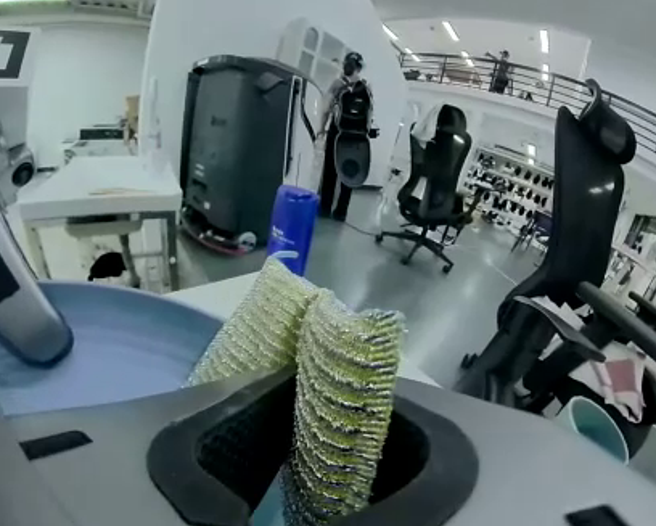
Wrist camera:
Say the depth of the scrubber @ (328, 378).
=> around 0.08 m
Say the depth of the spot at (328, 211).
=> around 2.26 m
Say the depth of the spot at (420, 303).
=> around 1.41 m
Say the depth of the spot at (381, 52).
=> around 2.77 m
Say the depth of the spot at (459, 89).
=> around 4.04 m
Say the depth of the spot at (541, 187).
=> around 3.70 m
What's the camera depth reading for the spot at (282, 81)?
=> around 1.00 m
